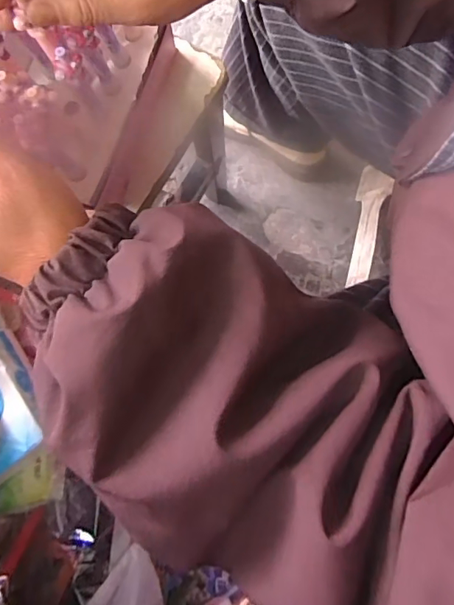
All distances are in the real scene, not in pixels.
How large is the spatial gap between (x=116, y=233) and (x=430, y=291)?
0.152 metres

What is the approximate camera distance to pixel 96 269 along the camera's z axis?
23.8 cm

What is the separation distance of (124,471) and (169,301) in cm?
7.3

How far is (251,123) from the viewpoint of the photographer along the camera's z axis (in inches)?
27.35

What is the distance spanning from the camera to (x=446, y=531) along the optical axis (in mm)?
207

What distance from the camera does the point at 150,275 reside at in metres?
0.221

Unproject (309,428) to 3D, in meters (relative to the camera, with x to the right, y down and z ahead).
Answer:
(0.036, 0.050, 0.242)

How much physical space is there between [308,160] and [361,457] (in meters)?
0.600

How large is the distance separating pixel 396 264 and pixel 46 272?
0.179 metres

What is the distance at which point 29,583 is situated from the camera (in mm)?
573

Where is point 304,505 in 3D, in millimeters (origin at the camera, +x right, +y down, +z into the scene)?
(32, 79, 239)

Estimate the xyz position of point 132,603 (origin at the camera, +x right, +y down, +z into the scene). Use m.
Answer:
(-0.089, 0.258, 0.540)

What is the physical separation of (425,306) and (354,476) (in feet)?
0.260

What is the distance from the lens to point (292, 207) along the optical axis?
83.3 cm

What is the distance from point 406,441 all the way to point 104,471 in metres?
0.135

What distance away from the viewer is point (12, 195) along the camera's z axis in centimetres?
22.7

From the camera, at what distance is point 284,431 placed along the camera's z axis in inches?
9.31

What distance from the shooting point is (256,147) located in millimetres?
837
